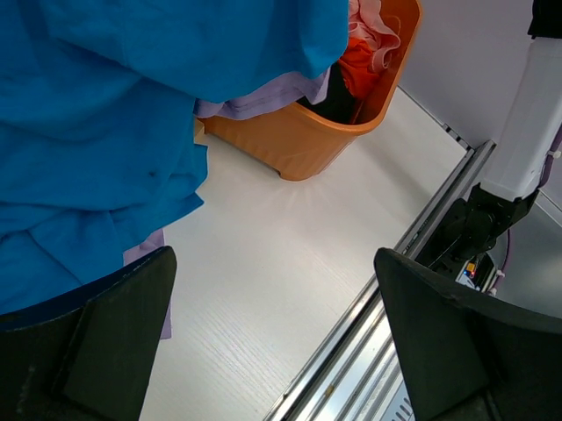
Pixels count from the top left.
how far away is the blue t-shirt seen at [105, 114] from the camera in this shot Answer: 0.304 m
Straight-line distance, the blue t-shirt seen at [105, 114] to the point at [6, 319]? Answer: 0.273 m
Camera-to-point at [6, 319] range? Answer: 0.074 m
